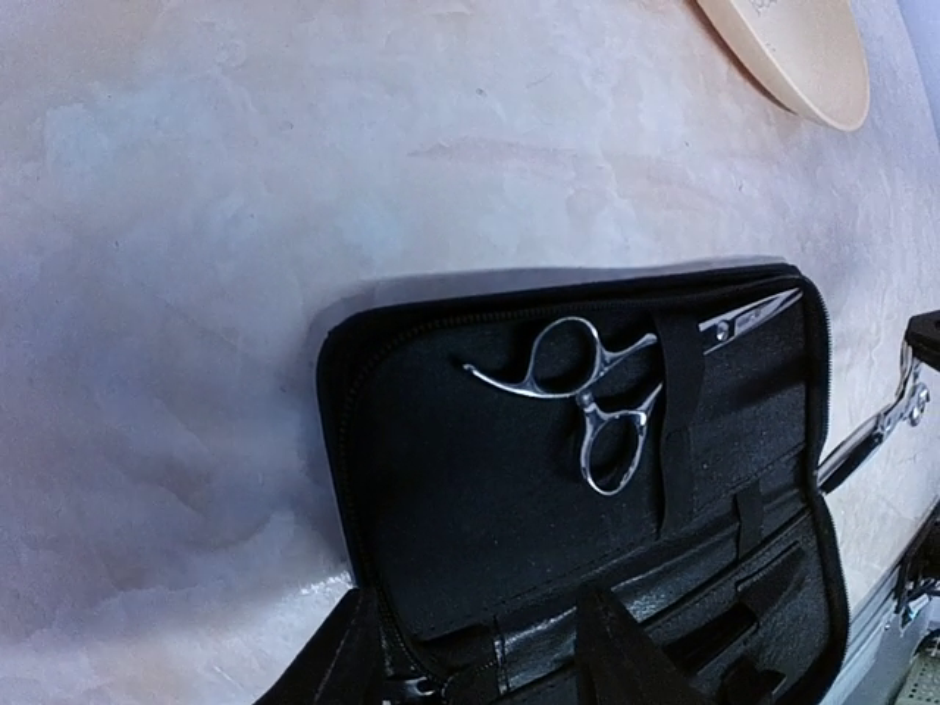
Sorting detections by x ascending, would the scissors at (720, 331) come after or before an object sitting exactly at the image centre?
after
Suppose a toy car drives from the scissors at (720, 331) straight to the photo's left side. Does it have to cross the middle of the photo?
yes
